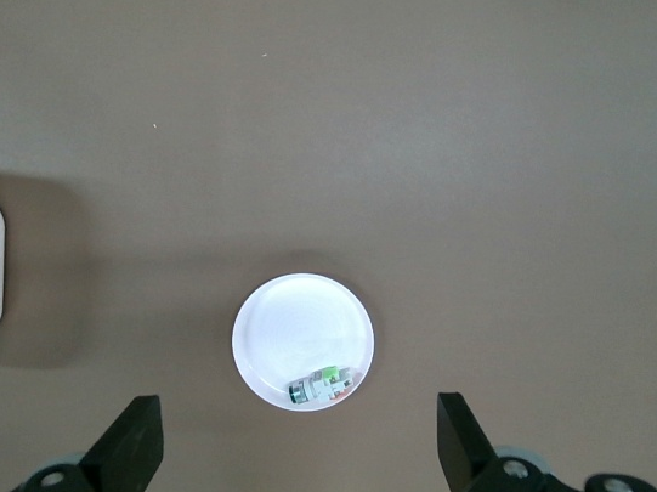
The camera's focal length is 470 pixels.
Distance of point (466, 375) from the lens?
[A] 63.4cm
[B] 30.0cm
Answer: [A]
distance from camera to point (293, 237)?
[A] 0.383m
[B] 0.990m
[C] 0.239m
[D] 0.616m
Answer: [D]
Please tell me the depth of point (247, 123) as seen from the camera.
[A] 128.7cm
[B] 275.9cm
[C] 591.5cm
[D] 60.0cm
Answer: [D]
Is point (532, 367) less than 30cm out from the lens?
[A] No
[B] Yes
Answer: [A]
